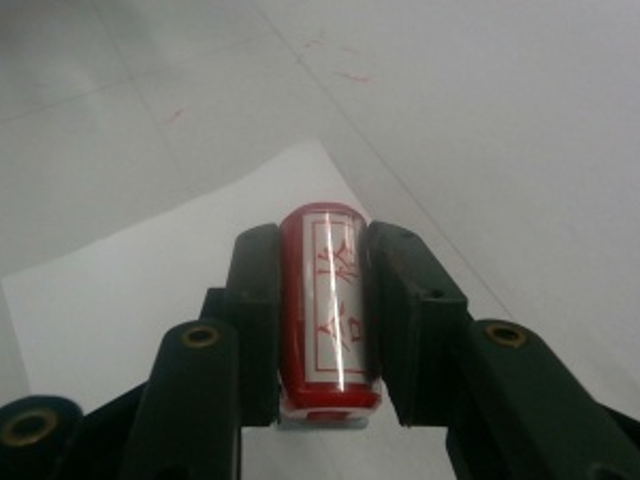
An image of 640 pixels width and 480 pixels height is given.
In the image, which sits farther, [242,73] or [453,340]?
[242,73]

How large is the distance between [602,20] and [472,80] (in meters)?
0.11

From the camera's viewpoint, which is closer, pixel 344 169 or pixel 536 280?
pixel 536 280

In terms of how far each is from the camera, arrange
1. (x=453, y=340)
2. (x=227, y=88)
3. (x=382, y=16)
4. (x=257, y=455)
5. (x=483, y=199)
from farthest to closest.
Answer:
(x=382, y=16) → (x=227, y=88) → (x=483, y=199) → (x=257, y=455) → (x=453, y=340)

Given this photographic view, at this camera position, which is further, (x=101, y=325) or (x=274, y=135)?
(x=274, y=135)

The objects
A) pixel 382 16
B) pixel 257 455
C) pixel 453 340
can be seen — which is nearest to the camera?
pixel 453 340

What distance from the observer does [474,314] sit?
0.631ft

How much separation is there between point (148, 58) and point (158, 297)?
0.507 ft

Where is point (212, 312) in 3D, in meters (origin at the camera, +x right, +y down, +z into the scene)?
(-0.019, 0.013, 0.081)

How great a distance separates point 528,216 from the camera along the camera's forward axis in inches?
8.65

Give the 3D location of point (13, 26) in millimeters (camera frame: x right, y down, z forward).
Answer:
(-190, -133, 270)

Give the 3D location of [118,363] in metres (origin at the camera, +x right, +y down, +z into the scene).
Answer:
(-0.077, 0.047, 0.171)

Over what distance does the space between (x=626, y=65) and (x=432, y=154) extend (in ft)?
0.46

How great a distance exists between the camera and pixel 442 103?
0.838 feet

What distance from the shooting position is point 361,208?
21.4 centimetres

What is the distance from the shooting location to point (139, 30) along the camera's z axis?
275mm

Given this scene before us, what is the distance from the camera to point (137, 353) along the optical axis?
17.4cm

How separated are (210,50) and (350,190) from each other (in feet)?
0.43

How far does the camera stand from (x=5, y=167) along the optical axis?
0.709 ft

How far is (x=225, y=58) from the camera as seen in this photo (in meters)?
0.27

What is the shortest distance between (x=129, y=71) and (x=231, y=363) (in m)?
0.24

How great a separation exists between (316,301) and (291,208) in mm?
122

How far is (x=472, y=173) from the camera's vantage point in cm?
23.1
